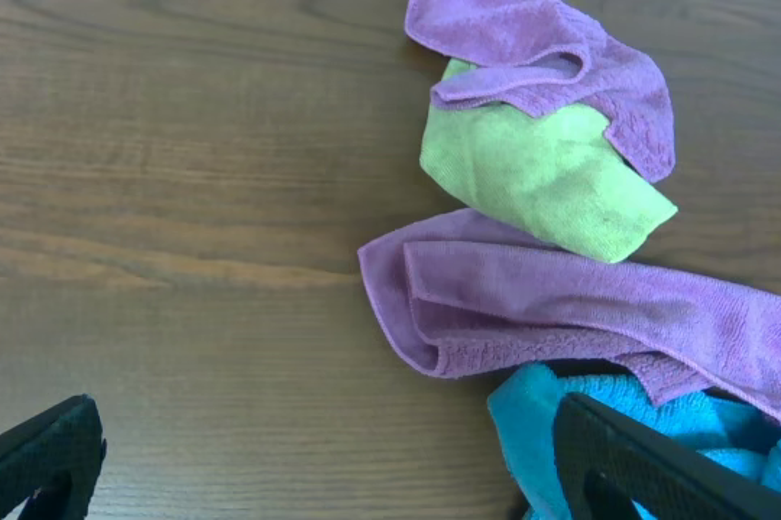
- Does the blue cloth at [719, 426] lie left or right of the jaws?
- right
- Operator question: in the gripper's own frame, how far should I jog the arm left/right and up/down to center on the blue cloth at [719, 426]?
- 0.248 meters right; 0.146 meters down
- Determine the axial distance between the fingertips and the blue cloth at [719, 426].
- approx. 0.151 meters
